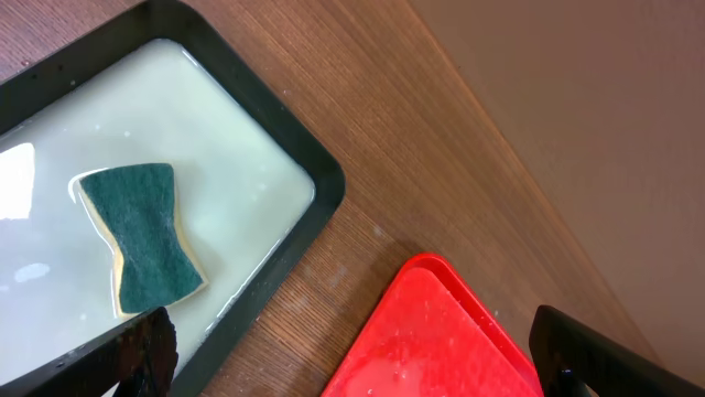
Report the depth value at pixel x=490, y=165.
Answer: Somewhere near 463 mm.
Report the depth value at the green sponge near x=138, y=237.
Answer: Somewhere near 211 mm.
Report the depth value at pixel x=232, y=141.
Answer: Somewhere near 280 mm.
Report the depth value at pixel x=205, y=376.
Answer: Somewhere near 245 mm.
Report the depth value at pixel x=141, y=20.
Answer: Somewhere near 233 mm.
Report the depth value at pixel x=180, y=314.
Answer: Somewhere near 242 mm.
